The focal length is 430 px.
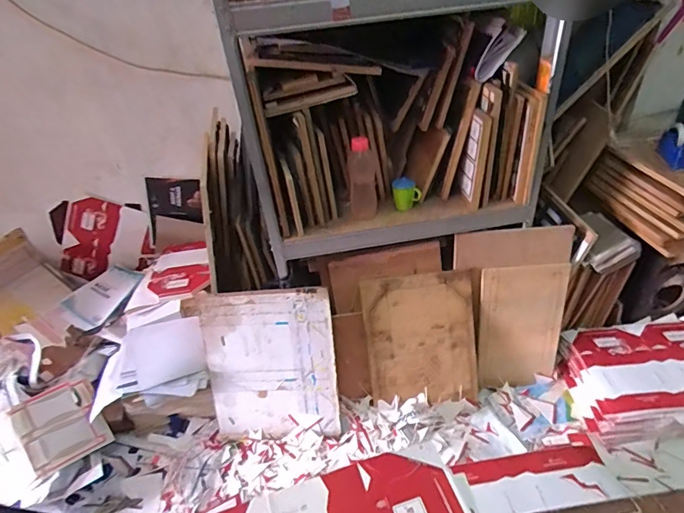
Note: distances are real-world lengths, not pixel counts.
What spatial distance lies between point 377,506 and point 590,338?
1.392 m

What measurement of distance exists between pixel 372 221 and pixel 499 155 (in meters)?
0.449

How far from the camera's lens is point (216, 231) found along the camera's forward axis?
1600 mm

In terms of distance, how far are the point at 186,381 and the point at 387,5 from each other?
1380 mm

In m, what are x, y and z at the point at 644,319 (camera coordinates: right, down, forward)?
(1.249, 0.262, 1.751)

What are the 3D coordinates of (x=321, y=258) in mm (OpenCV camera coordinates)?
(-75, 6, 1536)

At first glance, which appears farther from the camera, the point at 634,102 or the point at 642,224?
the point at 634,102

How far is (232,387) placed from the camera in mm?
1609

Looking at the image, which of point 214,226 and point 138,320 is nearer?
point 214,226

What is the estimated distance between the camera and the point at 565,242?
1.493 meters

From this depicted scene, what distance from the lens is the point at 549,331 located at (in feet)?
5.375

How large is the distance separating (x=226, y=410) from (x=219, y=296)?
1.523ft

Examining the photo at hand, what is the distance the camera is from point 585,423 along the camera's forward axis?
1547 mm

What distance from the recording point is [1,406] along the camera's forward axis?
5.365ft

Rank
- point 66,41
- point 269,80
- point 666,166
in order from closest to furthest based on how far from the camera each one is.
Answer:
point 269,80 < point 666,166 < point 66,41

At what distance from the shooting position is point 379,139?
4.701 ft

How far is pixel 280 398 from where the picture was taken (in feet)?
5.271

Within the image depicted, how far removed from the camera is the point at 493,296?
1.579 m

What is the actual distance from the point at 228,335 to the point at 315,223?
0.524 meters

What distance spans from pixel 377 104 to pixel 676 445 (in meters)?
1.565

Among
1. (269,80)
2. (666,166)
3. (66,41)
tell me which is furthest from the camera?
(66,41)

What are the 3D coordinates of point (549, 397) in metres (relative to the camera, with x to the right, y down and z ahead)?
(0.807, 0.546, 1.649)

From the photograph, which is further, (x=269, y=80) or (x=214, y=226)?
(x=214, y=226)
